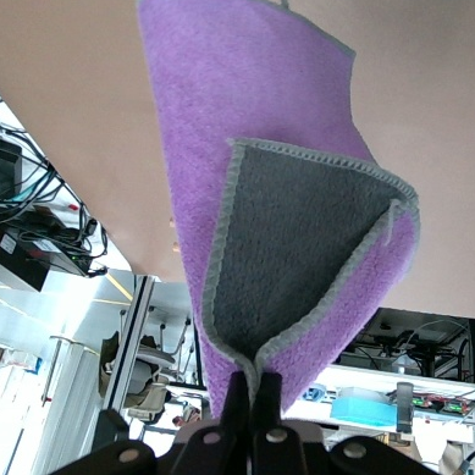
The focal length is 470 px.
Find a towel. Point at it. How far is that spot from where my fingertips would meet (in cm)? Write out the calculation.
Where the fingertips would meet: pixel (257, 395), depth ≈ 16.4 cm
Towel: pixel (298, 232), depth ≈ 18.1 cm
Ahead = object depth - fingertip depth = 18.1 - 16.4 = 1.7 cm
Right of the fingertips ≈ 1.5 cm
Down from the fingertips ≈ -5.6 cm
Distance = √(ahead² + right² + down²) = √(1.7² + 1.5² + (-5.6)²) = 6.0 cm
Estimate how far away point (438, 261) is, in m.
0.986
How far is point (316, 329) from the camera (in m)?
0.167
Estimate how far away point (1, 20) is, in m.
0.558
